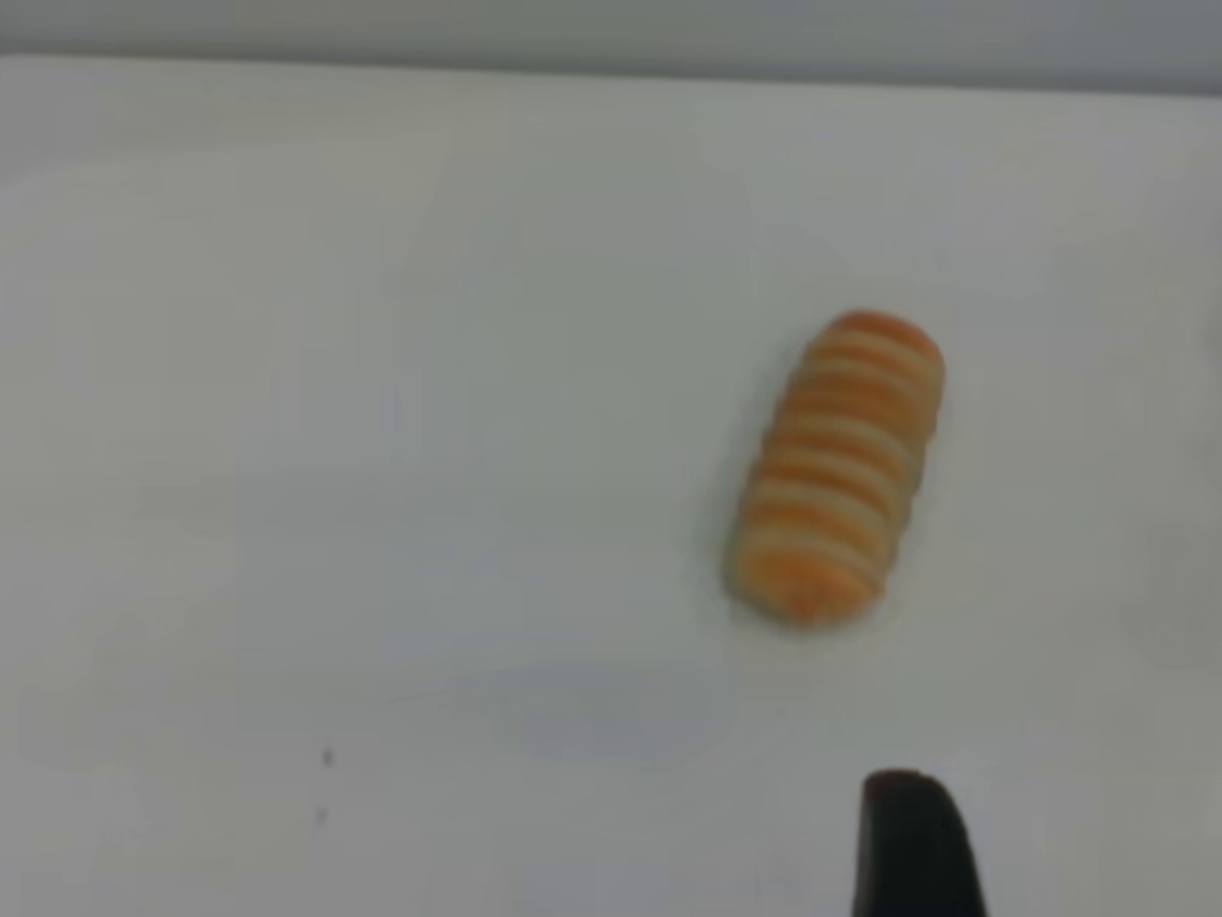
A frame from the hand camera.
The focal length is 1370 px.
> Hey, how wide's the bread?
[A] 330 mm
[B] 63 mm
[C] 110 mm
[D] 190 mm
[B] 63 mm
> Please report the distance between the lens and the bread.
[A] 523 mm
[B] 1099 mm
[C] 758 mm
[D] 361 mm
[A] 523 mm
